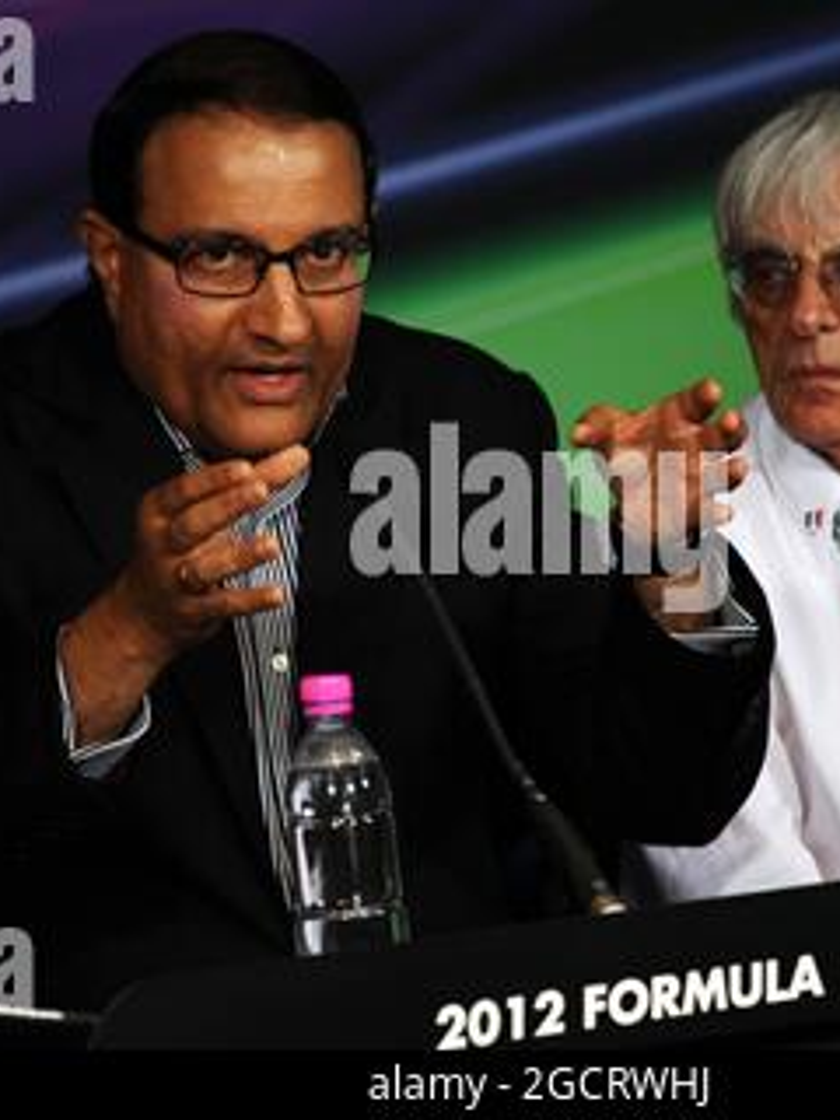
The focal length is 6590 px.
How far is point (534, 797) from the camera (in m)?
5.074
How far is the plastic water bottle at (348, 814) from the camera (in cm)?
614.8
